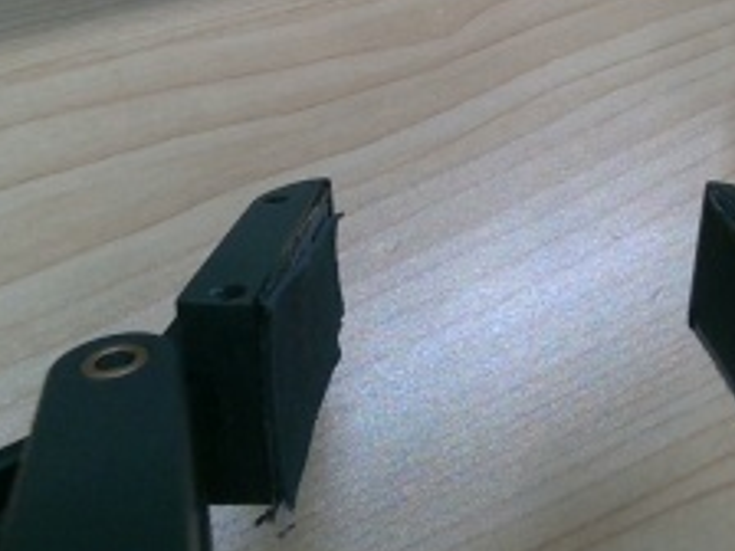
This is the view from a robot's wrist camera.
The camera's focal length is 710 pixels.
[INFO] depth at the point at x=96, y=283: 0.136 meters
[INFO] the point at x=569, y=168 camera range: 0.155 meters
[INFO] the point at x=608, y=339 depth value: 0.136 meters
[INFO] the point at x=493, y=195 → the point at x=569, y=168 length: 0.020 meters
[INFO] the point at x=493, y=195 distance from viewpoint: 0.150 meters
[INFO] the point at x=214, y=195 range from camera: 0.146 meters
